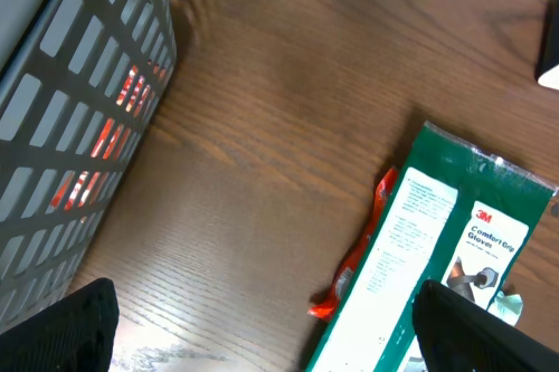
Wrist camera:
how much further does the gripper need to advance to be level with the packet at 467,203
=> 0.213m
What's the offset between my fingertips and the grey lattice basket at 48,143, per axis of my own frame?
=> 0.098m left, then 0.010m up, then 0.084m forward
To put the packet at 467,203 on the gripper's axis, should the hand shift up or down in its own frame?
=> down
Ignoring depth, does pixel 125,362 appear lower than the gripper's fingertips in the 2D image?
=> yes
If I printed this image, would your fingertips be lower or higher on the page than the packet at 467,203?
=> lower
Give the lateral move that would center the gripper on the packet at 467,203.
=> 0.187m right
